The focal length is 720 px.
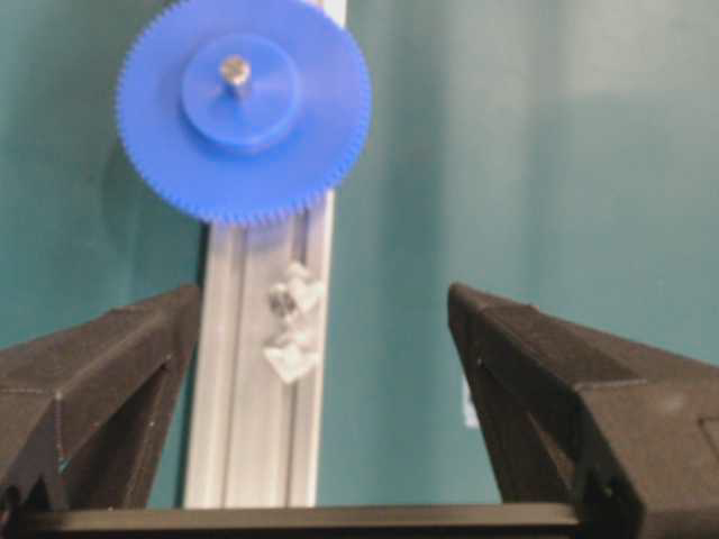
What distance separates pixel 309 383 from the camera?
1.116 feet

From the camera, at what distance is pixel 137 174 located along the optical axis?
387 millimetres

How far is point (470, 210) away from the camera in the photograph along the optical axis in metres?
0.383

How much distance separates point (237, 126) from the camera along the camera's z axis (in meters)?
0.327

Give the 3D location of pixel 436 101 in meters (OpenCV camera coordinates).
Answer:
(0.050, -0.091, 0.397)

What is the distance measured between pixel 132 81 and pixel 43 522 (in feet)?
0.937

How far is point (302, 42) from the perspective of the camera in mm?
346

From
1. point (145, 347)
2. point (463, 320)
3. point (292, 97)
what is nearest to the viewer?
point (145, 347)

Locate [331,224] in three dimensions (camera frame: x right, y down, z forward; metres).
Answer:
(-0.008, -0.022, 0.381)

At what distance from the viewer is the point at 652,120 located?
0.395 metres

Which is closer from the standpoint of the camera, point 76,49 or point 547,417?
point 547,417

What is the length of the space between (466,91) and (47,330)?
258mm

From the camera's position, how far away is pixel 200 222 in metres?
0.380

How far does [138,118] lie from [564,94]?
0.229m

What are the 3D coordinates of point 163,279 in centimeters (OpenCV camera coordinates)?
(-9.6, 0.7, 37.4)

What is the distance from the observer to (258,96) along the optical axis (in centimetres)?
33.1

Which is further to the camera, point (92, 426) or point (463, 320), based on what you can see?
point (463, 320)

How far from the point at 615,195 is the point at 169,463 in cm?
27.1

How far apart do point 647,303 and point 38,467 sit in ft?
1.126

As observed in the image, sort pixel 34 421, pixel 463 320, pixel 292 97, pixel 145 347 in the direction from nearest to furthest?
pixel 34 421, pixel 145 347, pixel 463 320, pixel 292 97

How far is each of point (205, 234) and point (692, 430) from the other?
31.5 cm

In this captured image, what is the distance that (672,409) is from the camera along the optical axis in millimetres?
92

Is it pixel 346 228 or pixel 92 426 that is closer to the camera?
pixel 92 426
